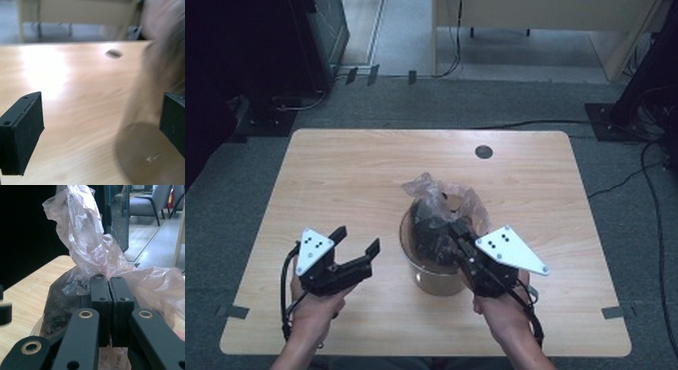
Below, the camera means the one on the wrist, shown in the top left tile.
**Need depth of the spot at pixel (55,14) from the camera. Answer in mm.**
That's 1513 mm.

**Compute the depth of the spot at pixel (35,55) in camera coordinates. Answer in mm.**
I'd say 441 mm.

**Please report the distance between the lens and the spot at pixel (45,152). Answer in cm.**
That's 24.1 cm.

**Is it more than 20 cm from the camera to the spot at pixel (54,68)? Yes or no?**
yes

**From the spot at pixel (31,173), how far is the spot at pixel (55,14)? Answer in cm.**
Somewhere around 155.9 cm.

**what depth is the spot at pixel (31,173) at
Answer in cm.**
The camera is 21.4 cm from the spot at pixel (31,173).

